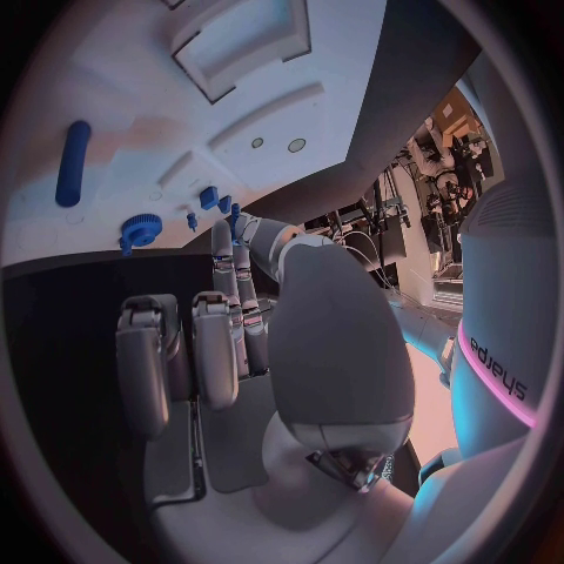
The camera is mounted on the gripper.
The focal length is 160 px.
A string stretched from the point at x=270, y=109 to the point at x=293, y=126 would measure 3.3 cm.
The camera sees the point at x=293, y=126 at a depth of 12.8 cm.
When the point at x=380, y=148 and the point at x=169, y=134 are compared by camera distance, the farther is the point at x=380, y=148.
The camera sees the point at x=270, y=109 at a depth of 10.4 cm.
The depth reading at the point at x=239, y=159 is 15.1 cm.
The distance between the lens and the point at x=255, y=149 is 14.7 cm.
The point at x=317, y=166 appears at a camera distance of 23.2 cm.
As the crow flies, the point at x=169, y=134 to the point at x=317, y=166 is 21.8 cm.
